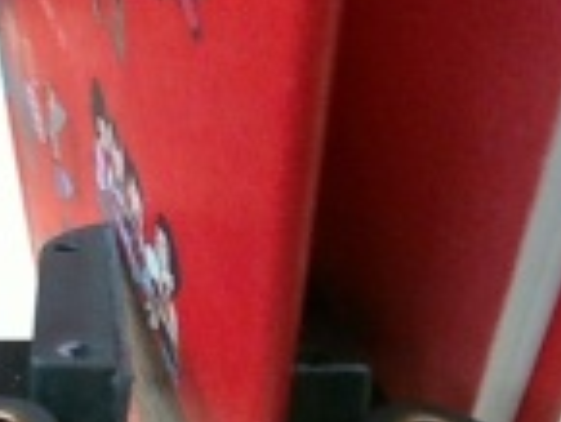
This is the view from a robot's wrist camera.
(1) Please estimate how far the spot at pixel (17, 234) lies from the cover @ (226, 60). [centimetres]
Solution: About 30.6 cm.
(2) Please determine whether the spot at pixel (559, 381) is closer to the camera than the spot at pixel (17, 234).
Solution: Yes.
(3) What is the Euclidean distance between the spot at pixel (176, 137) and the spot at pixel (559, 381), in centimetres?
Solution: About 3.9 cm.
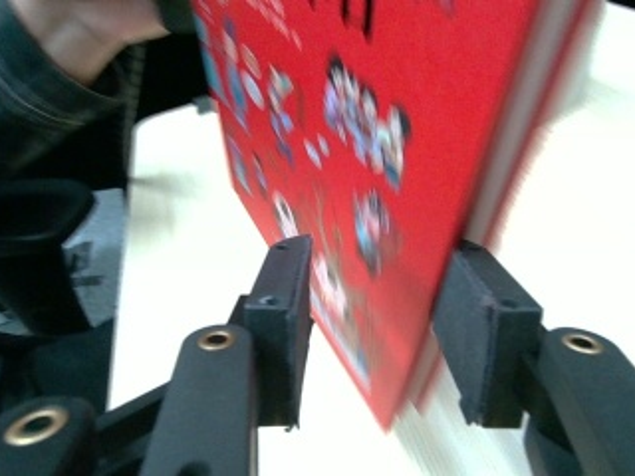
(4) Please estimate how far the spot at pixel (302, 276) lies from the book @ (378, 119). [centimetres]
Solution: About 5.7 cm.
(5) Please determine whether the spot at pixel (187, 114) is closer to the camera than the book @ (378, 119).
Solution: No.
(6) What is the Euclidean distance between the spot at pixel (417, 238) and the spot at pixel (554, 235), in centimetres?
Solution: About 19.8 cm.
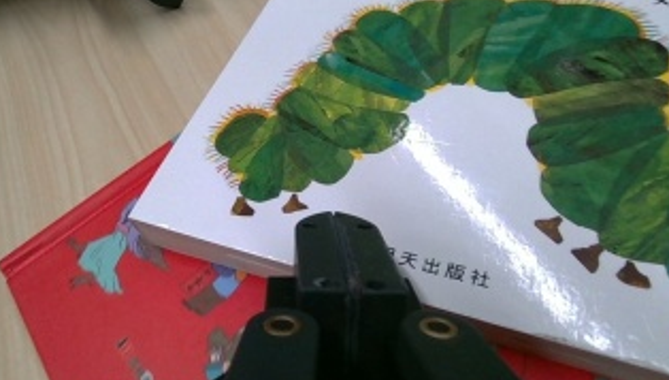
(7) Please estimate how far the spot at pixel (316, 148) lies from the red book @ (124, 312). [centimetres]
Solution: About 7.3 cm.
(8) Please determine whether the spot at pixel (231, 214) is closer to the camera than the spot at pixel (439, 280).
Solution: No.
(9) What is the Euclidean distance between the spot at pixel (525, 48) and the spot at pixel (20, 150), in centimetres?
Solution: About 19.8 cm.
